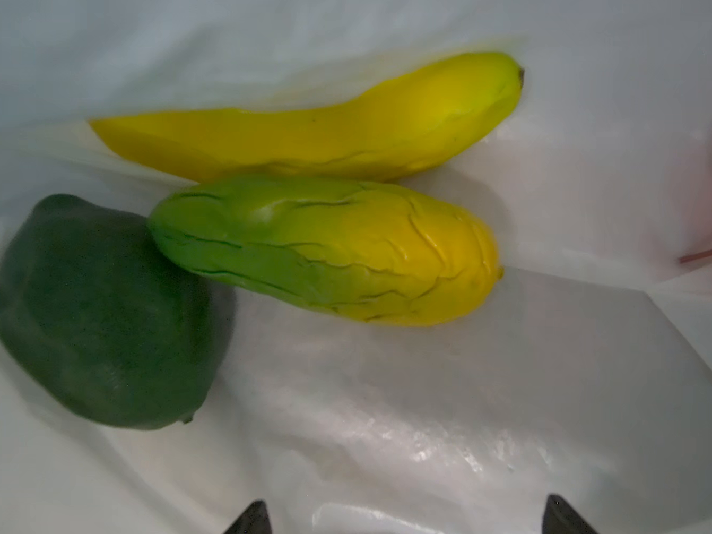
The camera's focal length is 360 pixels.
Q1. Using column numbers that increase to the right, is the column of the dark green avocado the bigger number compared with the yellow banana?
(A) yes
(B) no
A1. (B)

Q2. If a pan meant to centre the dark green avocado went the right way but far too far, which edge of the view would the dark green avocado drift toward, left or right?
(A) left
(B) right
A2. (B)

